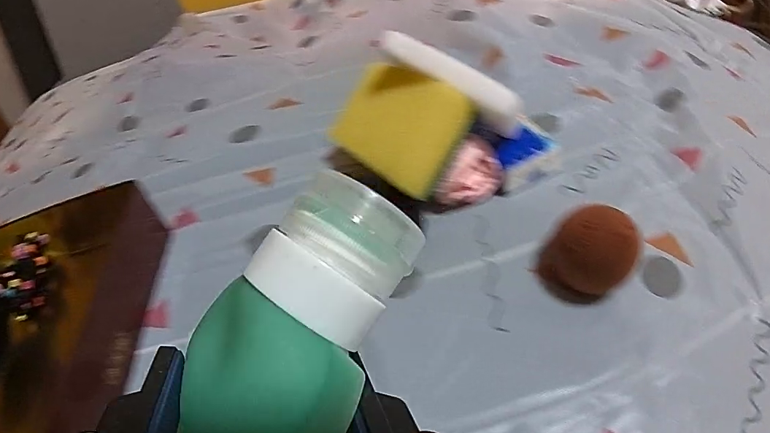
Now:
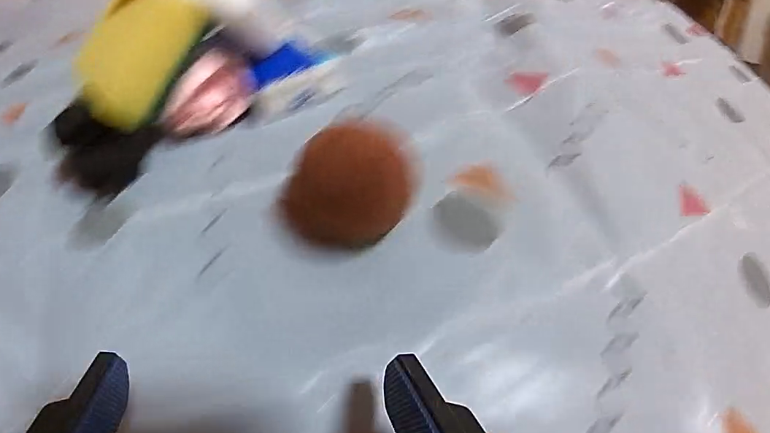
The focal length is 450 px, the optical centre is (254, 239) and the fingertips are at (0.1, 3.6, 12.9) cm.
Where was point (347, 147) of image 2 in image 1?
[607, 227]
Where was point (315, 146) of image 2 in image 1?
[573, 223]
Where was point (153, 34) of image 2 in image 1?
[441, 123]
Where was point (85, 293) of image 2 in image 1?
[402, 339]
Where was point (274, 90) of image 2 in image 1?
[520, 168]
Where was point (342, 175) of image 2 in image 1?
[603, 249]
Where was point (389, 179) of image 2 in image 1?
[630, 250]
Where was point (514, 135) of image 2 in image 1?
[685, 204]
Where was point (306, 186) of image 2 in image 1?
[572, 256]
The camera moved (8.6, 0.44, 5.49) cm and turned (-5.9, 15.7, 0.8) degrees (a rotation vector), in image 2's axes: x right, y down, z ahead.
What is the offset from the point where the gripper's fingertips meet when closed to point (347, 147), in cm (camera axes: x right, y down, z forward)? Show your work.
Same point in image 1: (607, 227)
Lens distortion: too large to triangulate
Estimated depth ≈ 15.6 cm
Right of the camera = (x − centre x) × depth ÷ focal length = (347 − 254) × 15.6 ÷ 450 = 3.2 cm
Down from the camera = (y − centre y) × depth ÷ focal length = (147 − 239) × 15.6 ÷ 450 = -3.2 cm
From the fingertips = (right, down, depth) − fingertips = (3.2, -3.2, 15.6) − (0.1, 3.6, 12.9) = (3.1, -6.8, 2.7) cm
If I closed now, would that point be between the fingertips? no
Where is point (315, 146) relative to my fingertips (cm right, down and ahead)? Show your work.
Same point in image 1: (573, 223)
Lens distortion: too large to triangulate
Estimated depth ≈ 16.2 cm
Right of the camera = (x − centre x) × depth ÷ focal length = (315 − 254) × 16.2 ÷ 450 = 2.2 cm
Down from the camera = (y − centre y) × depth ÷ focal length = (146 − 239) × 16.2 ÷ 450 = -3.3 cm
From the fingertips = (right, down, depth) − fingertips = (2.2, -3.3, 16.2) − (0.1, 3.6, 12.9) = (2.1, -6.9, 3.3) cm
If I closed now, would that point be between the fingertips? no
